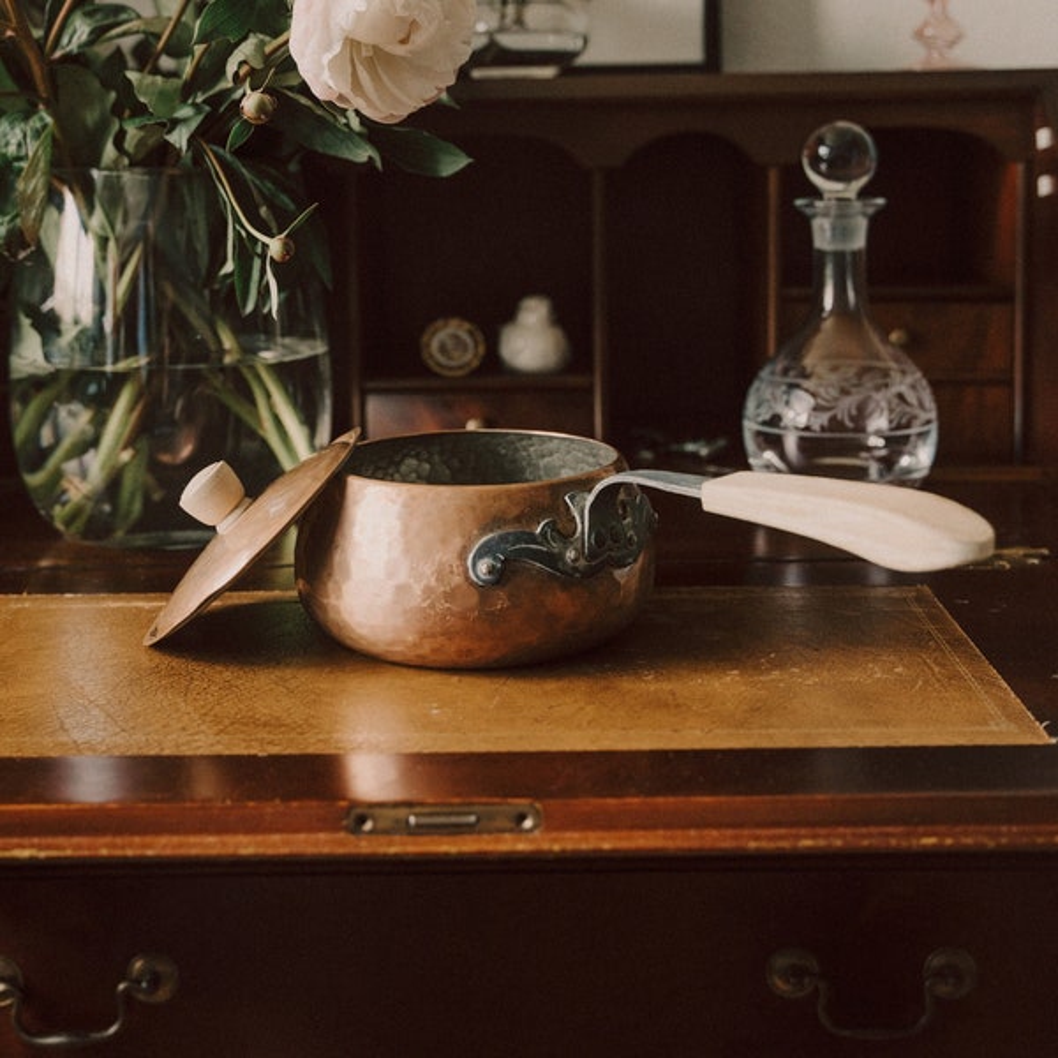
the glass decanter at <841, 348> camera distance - 160.0 centimetres.
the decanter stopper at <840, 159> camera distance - 161.1 centimetres.
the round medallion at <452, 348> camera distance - 178.7 centimetres.
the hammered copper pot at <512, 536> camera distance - 122.1 centimetres.
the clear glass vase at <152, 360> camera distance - 144.8 centimetres.
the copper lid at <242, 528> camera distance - 127.2 centimetres.
